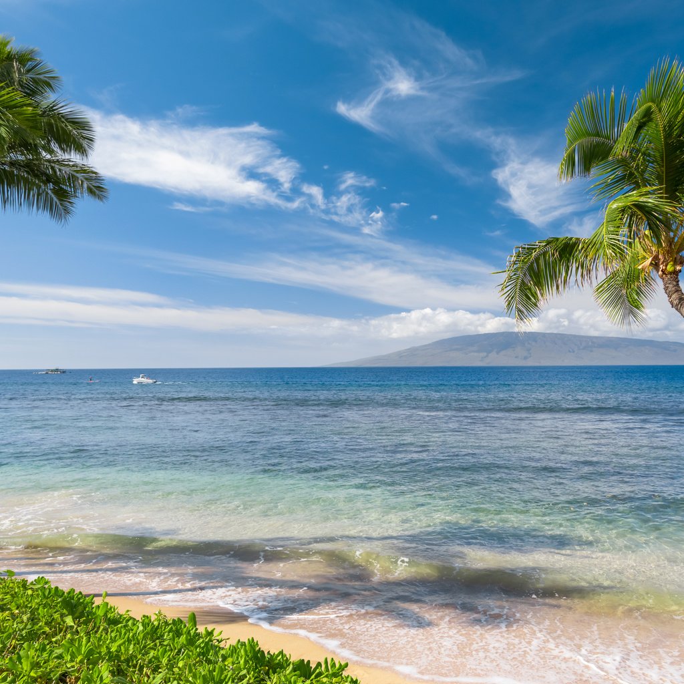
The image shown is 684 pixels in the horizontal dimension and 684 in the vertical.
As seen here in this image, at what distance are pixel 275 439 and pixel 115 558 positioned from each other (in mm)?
16713

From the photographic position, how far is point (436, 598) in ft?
23.8

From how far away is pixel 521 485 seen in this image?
15195 mm

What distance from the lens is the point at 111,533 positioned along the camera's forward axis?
1070 centimetres

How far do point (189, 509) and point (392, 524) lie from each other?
236 inches

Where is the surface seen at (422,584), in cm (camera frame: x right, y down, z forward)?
(146, 440, 784)

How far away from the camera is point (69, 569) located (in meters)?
8.46

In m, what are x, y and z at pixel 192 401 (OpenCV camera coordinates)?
(-19.87, 7.83, 57.22)

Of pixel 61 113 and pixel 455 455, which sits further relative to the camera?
pixel 455 455

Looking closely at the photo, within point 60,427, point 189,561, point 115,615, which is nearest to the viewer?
point 115,615

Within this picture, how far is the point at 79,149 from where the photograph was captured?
1065 centimetres

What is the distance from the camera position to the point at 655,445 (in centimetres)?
2273

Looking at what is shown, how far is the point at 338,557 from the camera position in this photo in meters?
9.16

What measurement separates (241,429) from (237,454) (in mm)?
9039

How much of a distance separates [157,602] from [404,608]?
4.01 meters

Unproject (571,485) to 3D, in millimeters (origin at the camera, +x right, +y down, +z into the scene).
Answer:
(8075, 5043, 15195)

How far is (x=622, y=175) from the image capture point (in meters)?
7.30

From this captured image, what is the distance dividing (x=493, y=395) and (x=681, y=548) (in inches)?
2189

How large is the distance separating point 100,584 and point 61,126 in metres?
9.95

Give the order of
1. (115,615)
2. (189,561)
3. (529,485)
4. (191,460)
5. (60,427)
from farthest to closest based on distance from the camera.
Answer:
(60,427), (191,460), (529,485), (189,561), (115,615)

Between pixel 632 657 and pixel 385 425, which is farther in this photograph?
pixel 385 425

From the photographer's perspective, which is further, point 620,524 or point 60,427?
point 60,427

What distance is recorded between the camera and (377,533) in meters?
10.7
